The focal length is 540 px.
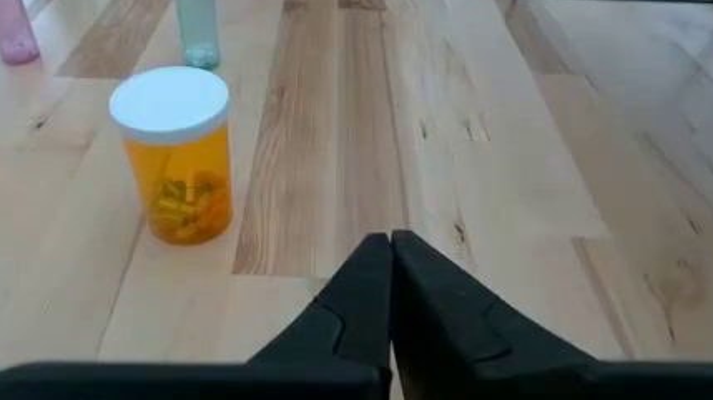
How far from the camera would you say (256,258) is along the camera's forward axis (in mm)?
236

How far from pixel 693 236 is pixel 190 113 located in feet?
0.791

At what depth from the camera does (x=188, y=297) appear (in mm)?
219

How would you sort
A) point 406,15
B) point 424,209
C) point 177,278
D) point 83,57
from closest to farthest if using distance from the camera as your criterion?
point 177,278, point 424,209, point 83,57, point 406,15

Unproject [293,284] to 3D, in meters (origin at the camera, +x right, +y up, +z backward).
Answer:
(-0.027, -0.035, -0.228)

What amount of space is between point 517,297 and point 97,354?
0.168 meters

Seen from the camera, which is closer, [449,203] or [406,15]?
[449,203]

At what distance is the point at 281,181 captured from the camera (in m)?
0.271

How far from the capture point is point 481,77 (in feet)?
1.175

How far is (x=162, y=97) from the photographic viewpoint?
0.668 feet

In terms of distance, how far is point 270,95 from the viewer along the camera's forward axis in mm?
324

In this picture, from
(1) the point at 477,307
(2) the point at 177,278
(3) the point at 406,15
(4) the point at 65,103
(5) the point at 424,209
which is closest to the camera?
(1) the point at 477,307

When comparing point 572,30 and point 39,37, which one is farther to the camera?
point 572,30

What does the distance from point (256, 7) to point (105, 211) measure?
0.229 m

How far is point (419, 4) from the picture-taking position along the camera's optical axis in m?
0.432

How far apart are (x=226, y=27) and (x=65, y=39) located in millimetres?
111

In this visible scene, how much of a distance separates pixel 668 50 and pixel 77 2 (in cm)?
45.6

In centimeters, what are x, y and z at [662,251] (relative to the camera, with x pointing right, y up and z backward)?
(14.3, -2.4, -25.7)

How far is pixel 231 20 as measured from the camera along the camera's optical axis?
0.392m

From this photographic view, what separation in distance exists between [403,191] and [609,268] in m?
0.100

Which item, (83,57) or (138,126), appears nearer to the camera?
(138,126)

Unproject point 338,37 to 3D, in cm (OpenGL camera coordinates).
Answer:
(-1.4, 11.9, -38.4)

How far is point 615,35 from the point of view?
417mm
